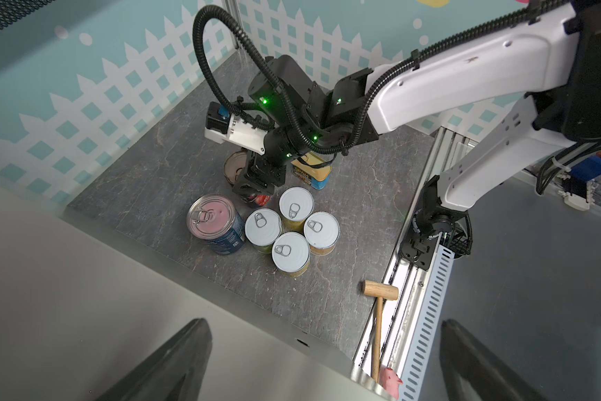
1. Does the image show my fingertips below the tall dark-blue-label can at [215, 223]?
yes
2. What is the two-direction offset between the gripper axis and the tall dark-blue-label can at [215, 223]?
left by 7.6 inches, then down by 5.4 inches
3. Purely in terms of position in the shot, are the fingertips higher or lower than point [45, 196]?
lower
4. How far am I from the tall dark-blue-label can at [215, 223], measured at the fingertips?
15.2 inches
